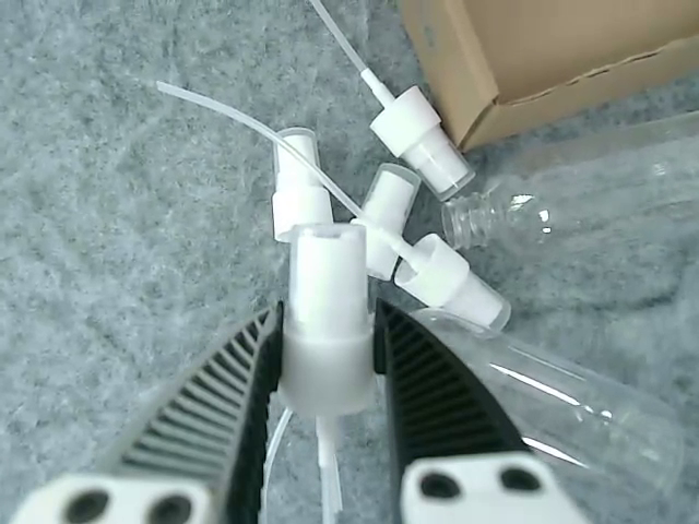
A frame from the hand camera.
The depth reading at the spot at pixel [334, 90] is 190 millimetres.
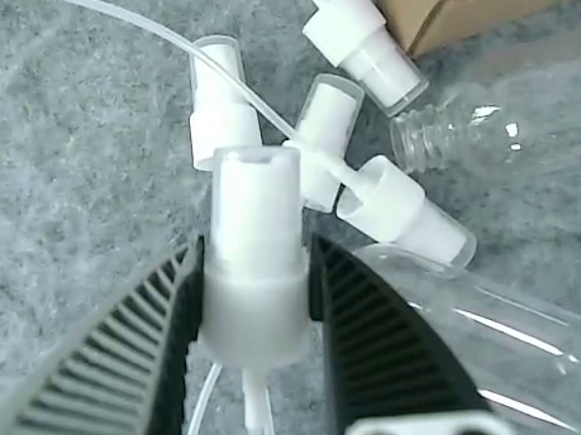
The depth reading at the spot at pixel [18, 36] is 188 millimetres.
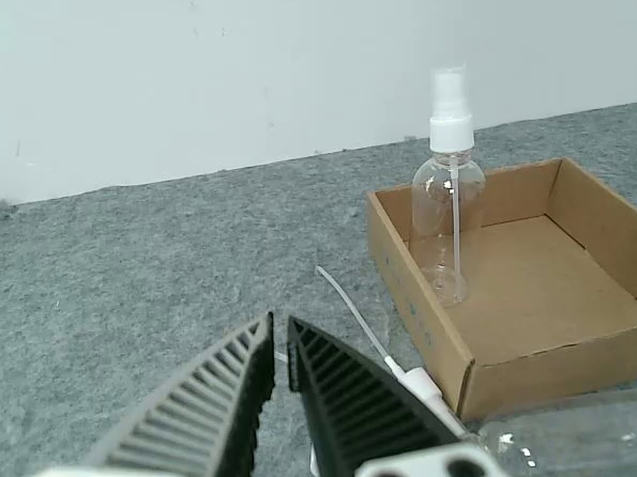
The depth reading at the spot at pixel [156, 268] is 356 millimetres.
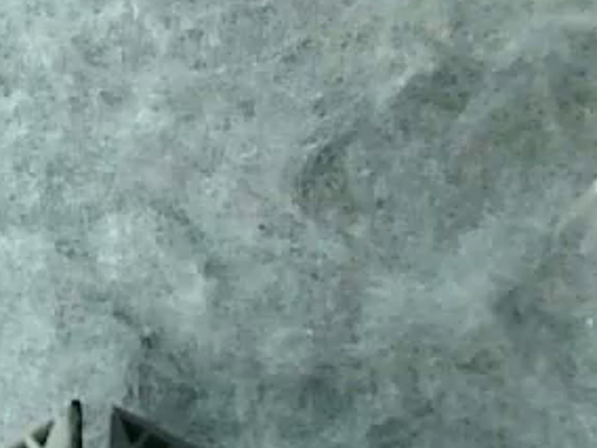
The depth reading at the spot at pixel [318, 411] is 143 millimetres.
